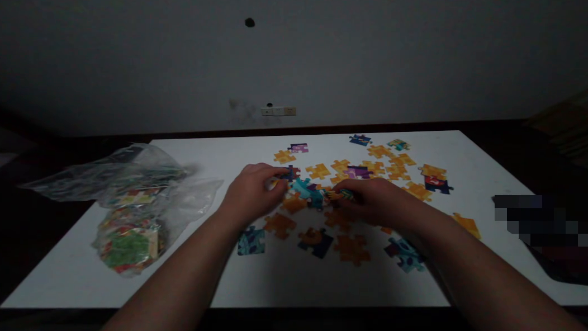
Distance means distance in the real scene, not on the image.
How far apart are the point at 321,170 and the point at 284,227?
174 mm

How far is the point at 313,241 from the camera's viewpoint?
300 millimetres

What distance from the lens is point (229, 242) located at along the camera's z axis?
10.71 inches

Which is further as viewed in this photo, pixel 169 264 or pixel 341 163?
pixel 341 163

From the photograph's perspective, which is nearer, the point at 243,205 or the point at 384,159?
the point at 243,205

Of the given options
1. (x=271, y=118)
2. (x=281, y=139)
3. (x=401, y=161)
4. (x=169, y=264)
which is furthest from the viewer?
(x=271, y=118)

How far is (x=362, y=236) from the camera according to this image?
0.301 m

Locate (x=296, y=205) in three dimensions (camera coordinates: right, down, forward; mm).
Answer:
(5, 104, 344)

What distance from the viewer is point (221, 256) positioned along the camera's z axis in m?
0.264

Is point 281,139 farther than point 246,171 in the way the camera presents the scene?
Yes

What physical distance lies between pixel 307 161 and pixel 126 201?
1.206 feet

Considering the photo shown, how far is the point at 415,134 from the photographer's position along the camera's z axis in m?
0.473

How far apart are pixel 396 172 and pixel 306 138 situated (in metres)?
0.253

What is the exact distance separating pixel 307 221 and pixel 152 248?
0.259m

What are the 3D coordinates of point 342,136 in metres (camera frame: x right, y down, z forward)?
(0.137, -0.106, 0.479)

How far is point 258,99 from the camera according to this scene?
3.863 feet

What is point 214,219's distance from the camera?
0.278 meters

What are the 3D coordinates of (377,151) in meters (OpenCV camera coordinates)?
(0.213, -0.049, 0.436)

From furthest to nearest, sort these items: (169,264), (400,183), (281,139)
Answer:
(281,139), (400,183), (169,264)

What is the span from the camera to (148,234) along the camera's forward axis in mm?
288

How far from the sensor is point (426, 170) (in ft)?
1.269

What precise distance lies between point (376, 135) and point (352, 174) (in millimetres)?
192

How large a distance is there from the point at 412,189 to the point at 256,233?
32.6cm
